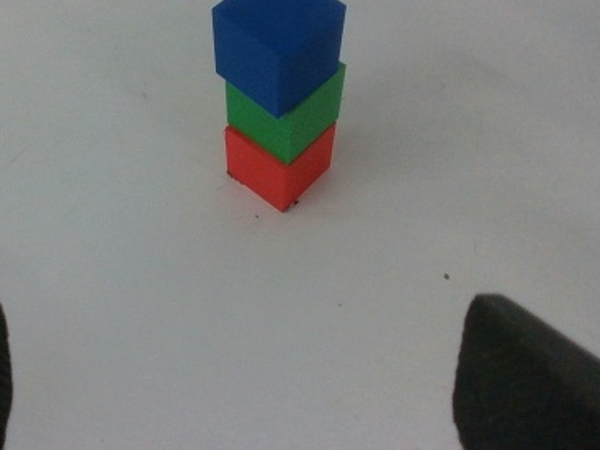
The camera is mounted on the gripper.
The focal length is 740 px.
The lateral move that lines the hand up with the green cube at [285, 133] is 1.7 inches to the right.
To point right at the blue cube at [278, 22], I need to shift 1.4 inches to the right and 0.2 inches up.
